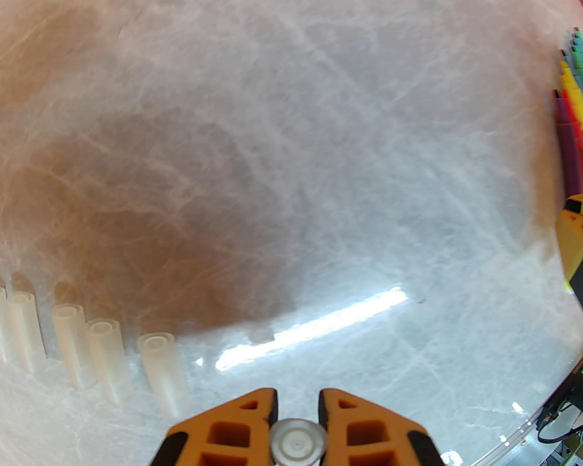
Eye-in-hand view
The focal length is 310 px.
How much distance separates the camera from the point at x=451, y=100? 12 centimetres
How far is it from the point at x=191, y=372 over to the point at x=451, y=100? 17 centimetres
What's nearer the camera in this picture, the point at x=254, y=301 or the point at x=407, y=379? the point at x=254, y=301
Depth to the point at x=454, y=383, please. 16 centimetres
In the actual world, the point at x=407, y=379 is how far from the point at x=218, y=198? 13 centimetres
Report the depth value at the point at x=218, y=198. 11 centimetres
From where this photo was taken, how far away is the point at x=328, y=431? 7 centimetres
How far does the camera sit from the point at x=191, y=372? 12 centimetres
